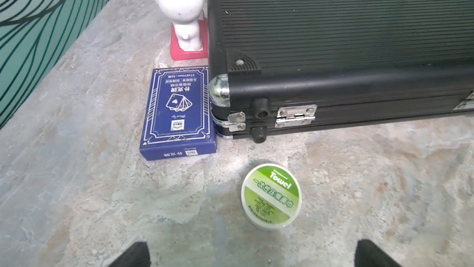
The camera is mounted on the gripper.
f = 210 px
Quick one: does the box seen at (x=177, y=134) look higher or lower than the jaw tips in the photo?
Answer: In the photo, the box seen at (x=177, y=134) appears higher than the jaw tips.
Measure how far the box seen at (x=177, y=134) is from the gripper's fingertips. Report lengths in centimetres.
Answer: 10.9 centimetres from the fingertips.
